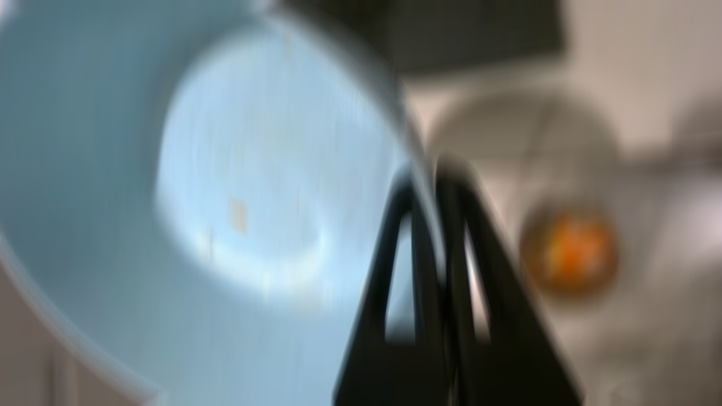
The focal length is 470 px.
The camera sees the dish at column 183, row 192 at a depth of twenty-four centimetres.
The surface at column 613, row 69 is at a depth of thirty centimetres.
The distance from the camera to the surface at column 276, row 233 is twenty-three centimetres.
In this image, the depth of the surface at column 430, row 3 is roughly thirty-four centimetres.
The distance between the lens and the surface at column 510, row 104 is thirty-two centimetres.
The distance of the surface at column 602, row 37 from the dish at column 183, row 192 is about twenty-eight centimetres.
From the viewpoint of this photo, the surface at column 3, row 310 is ninety-two centimetres away.
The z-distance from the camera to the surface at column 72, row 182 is twenty-two centimetres.
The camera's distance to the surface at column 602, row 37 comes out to thirty centimetres.
